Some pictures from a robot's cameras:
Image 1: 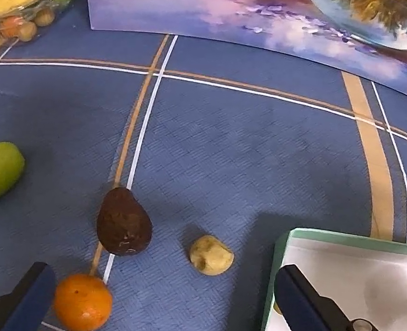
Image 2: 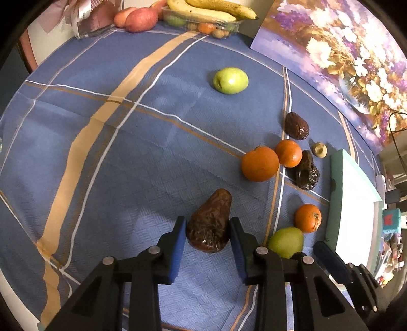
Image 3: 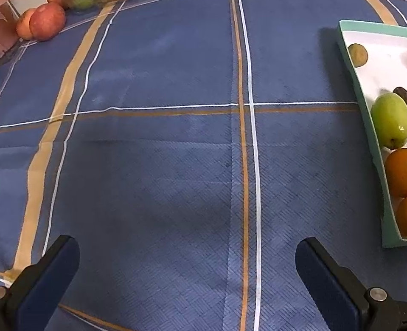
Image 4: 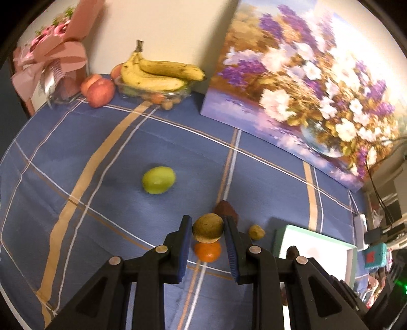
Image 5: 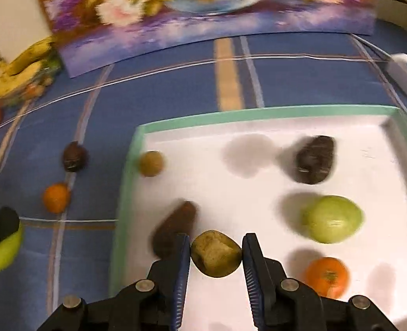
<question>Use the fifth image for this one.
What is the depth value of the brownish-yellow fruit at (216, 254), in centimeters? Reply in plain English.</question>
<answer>I'd say 10.8 centimeters.</answer>
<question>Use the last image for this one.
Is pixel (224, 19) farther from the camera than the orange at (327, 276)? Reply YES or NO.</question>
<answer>YES.</answer>
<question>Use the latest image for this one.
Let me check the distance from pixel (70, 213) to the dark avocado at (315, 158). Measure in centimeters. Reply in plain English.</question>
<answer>Roughly 26.4 centimeters.</answer>
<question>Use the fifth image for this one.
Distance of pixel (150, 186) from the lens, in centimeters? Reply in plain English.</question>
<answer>Around 23.8 centimeters.</answer>
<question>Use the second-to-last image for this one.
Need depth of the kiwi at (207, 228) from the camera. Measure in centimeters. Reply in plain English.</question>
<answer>I'd say 11.0 centimeters.</answer>
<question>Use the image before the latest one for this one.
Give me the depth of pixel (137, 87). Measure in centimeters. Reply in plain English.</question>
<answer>Roughly 27.7 centimeters.</answer>
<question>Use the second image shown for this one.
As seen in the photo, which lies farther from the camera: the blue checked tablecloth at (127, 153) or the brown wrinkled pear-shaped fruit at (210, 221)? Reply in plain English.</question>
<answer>That's the blue checked tablecloth.</answer>
